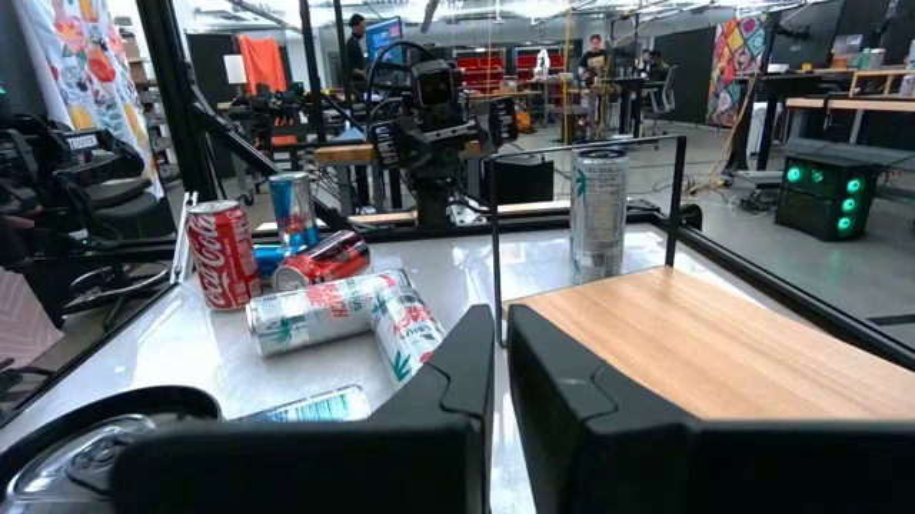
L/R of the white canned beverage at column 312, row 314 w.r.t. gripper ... left
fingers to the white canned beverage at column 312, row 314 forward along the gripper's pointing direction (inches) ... 11.0
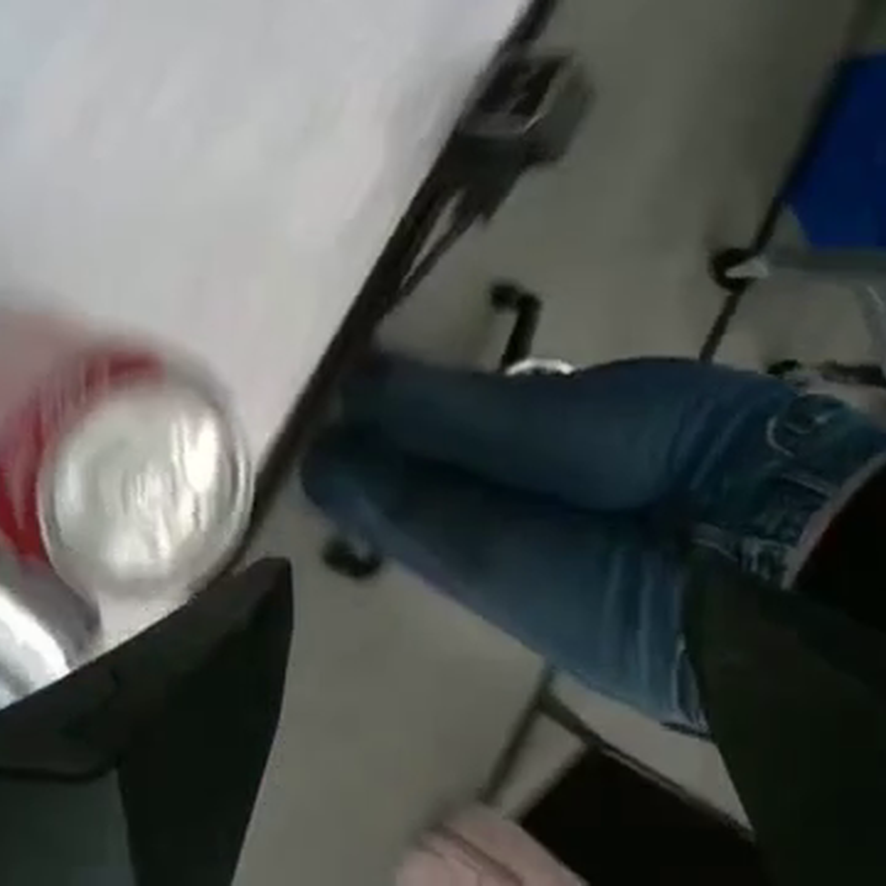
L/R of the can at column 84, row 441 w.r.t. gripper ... left
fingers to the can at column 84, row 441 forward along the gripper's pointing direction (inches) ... 2.7
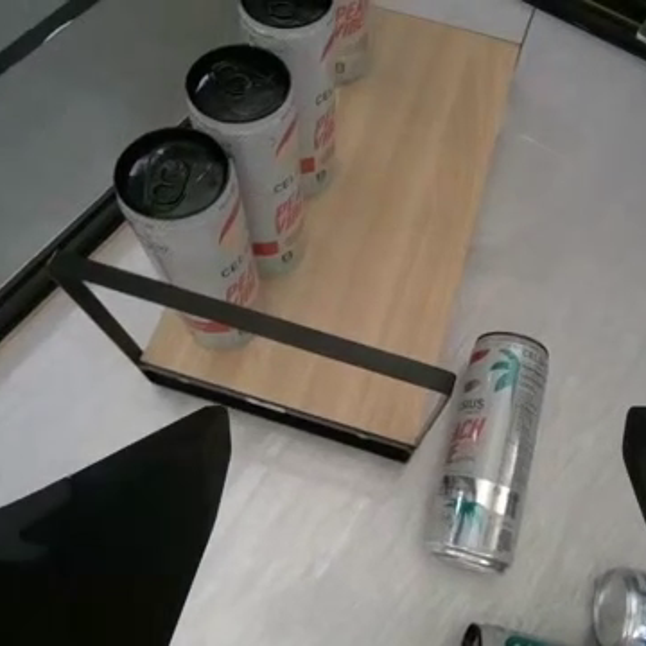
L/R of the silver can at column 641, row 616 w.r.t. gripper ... right
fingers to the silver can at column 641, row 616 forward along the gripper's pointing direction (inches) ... 6.7
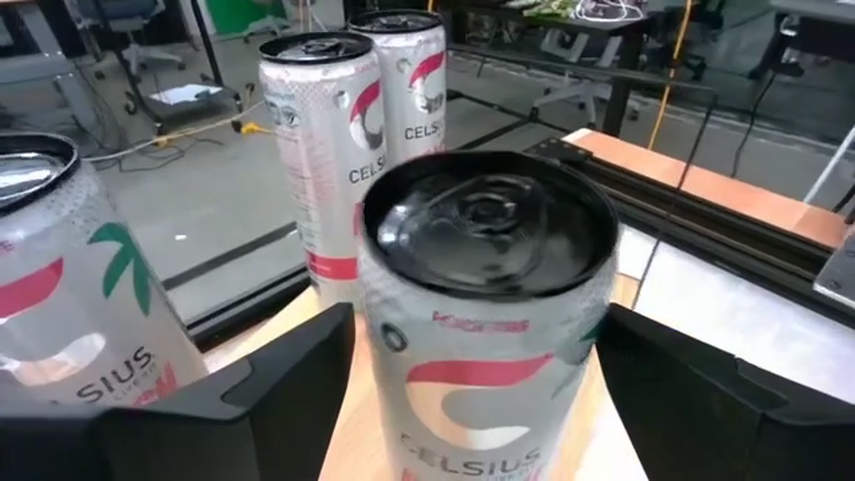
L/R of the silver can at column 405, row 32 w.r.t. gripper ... left
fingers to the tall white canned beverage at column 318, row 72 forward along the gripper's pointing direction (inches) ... 4.1
